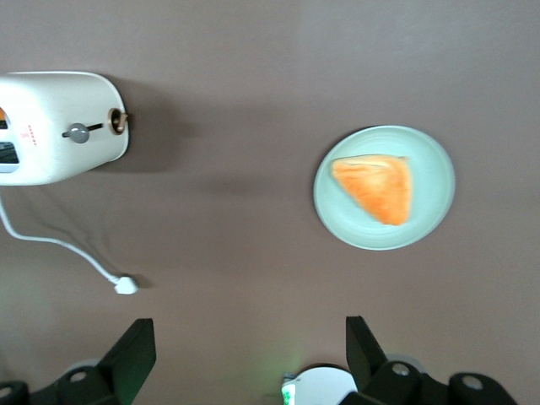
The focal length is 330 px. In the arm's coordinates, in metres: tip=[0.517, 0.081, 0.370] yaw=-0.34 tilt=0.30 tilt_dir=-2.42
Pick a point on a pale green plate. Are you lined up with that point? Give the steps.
Pale green plate: at (342, 215)
Where the gripper would land: (304, 144)
Gap right in the picture ≈ 0.062 m
Gap up in the picture ≈ -0.114 m
Picture right, in the arm's axes = (cos(yaw), sin(yaw)) = (cos(-0.34), sin(-0.34)) = (0.943, -0.333)
Picture up, in the arm's axes = (-sin(yaw), cos(yaw)) = (0.333, 0.943)
Move = gap right × picture right + gap up × picture up = 0.062 × (0.943, -0.333) + (-0.114) × (0.333, 0.943) = (0.021, -0.128) m
Goal = tip + move = (0.517, 0.081) + (0.021, -0.128) = (0.538, -0.047) m
Length of the move = √(0.021² + (-0.128)²) = 0.130 m
Lined up (within 0.02 m)? 0.130 ≥ 0.02, so no
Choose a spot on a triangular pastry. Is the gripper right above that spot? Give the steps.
Triangular pastry: at (377, 180)
Where the gripper would land: (304, 144)
Gap right in the picture ≈ 0.108 m
Gap up in the picture ≈ -0.044 m
Picture right, in the arm's axes = (cos(yaw), sin(yaw)) = (cos(-0.34), sin(-0.34)) = (0.943, -0.333)
Picture up, in the arm's axes = (-sin(yaw), cos(yaw)) = (0.333, 0.943)
Move = gap right × picture right + gap up × picture up = 0.108 × (0.943, -0.333) + (-0.044) × (0.333, 0.943) = (0.087, -0.077) m
Goal = tip + move = (0.517, 0.081) + (0.087, -0.077) = (0.604, 0.004) m
Length of the move = √(0.087² + (-0.077)²) = 0.116 m
Lined up (within 0.02 m)? 0.116 ≥ 0.02, so no
